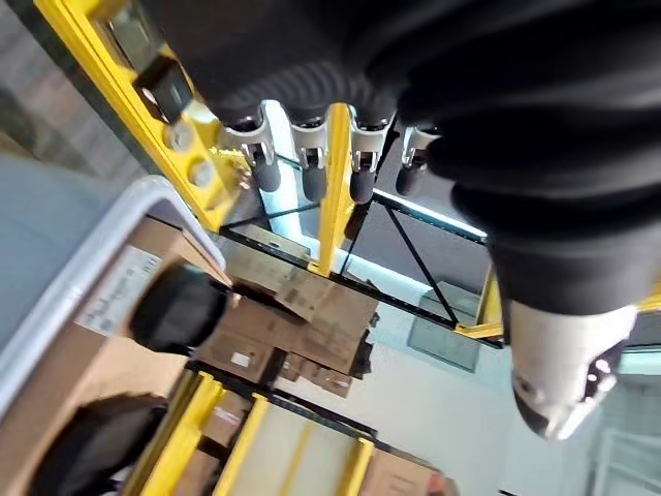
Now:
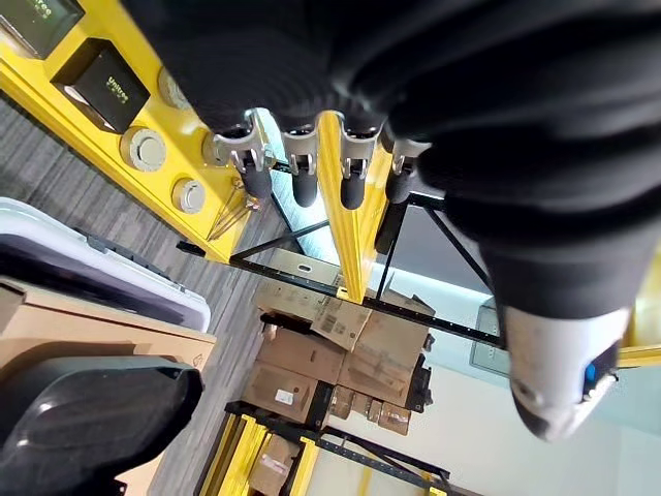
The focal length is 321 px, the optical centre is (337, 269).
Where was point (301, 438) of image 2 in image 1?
[253, 394]
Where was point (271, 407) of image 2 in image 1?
[227, 368]
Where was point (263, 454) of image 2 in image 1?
[217, 406]
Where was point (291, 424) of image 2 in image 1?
[245, 382]
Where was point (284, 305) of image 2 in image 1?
[252, 276]
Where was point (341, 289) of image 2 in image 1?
[312, 264]
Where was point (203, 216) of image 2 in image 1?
[207, 190]
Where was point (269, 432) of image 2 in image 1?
[223, 388]
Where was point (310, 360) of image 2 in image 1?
[268, 328]
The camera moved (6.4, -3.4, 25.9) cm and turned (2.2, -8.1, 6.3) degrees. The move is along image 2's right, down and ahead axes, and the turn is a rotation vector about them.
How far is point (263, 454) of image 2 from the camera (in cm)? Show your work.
In image 1: (217, 406)
Lens distortion: small
Corrected for the turn = (217, 406) rotated by (-2.2, 8.1, -6.3) degrees = (281, 425)
Parallax in y = 425 - 454 = -29 px
Pixels from centre = 425 - 269 = 156 px
Depth = (focal length * move down - pixels from centre * move ahead) / parallax = (321 * (-3.4) - 156 * 25.9) / (-29) = (-1091.4 - 4040.4) / (-29) = -5131.8 / (-29) = 177.0 cm
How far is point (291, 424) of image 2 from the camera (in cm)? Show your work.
In image 1: (245, 382)
Lens distortion: small
Corrected for the turn = (245, 382) rotated by (-2.2, 8.1, -6.3) degrees = (305, 400)
Parallax in y = 400 - 424 = -24 px
Pixels from centre = 400 - 269 = 131 px
Depth = (focal length * move down - pixels from centre * move ahead) / parallax = (321 * (-3.4) - 131 * 25.9) / (-24) = (-1091.4 - 3392.9) / (-24) = -4484.3 / (-24) = 186.8 cm
